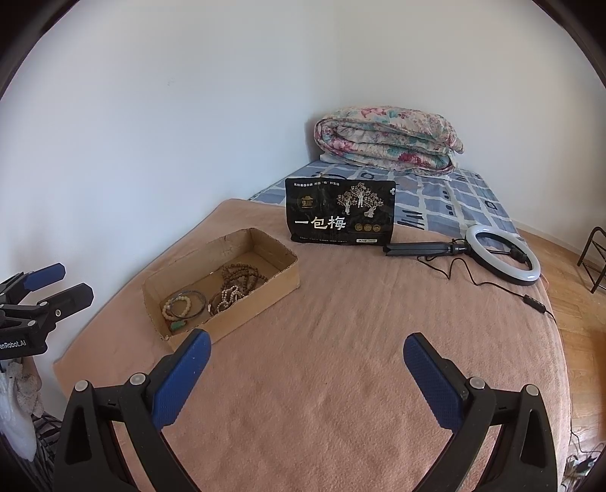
Out of the folded floral quilt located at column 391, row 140 and the box, closest to the camera is the box.
The maximum extent of the black snack bag is roughly 0.235 m.
The folded floral quilt and the box located at column 264, row 299 sit about 0.998 m from each other.
The estimated depth of the black snack bag from the camera is 0.491 m.
